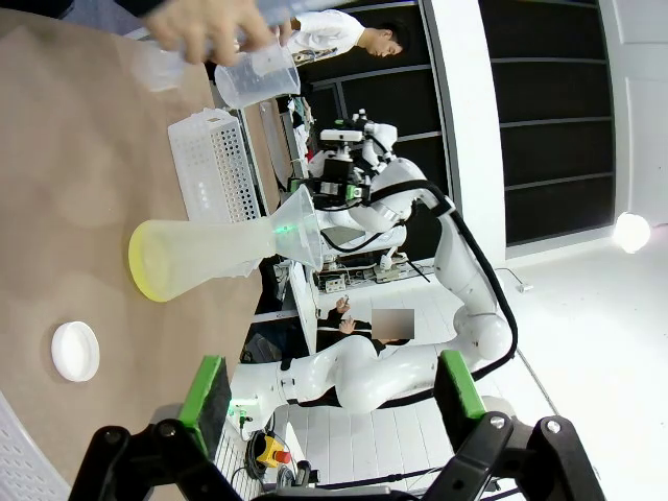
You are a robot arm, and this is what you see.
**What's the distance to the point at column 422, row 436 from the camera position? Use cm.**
280.5

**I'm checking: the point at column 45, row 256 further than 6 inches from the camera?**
Yes.

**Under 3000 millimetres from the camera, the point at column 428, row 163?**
No.

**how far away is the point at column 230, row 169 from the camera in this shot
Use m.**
0.742

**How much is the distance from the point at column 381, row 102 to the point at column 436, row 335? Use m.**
2.638

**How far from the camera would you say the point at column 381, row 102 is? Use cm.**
399.1

